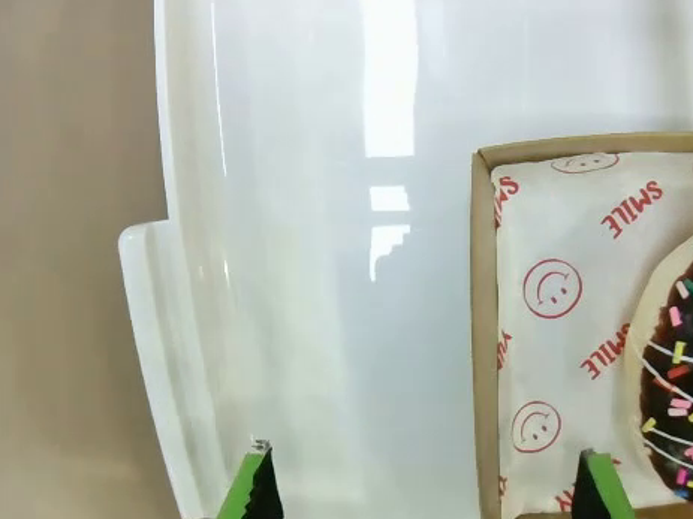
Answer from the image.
1. What is the distance between the camera and the surface at (574,410)?
1: 4.2 inches 2: 3.0 inches 3: 6.0 inches
3: 6.0 inches
2. is the camera less than 2 inches away from the surface at (526,450)
1: No 2: Yes
1: No
3. What is the distance between the camera and the surface at (626,72)?
1: 5.4 inches 2: 3.8 inches
1: 5.4 inches
4. For this image, determine the depth of the surface at (574,48).
1: 2.6 inches 2: 5.4 inches 3: 1.2 inches 4: 11.5 inches
2: 5.4 inches
